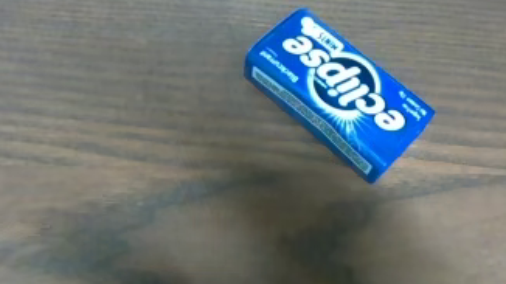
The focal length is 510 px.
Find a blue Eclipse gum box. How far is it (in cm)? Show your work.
Position in the image: (343, 96)
Edges: (267, 32), (404, 149)
Apparent size = √((404 − 267)² + (149 − 32)²) = 180 px
Physical size ≈ 7.7 cm
Depth = focal length × physical size ÷ apparent size = 510 × 7.7 ÷ 180 = 21.8 cm
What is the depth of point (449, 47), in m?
0.25
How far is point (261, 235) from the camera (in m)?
0.21
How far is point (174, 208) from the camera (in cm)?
21.0
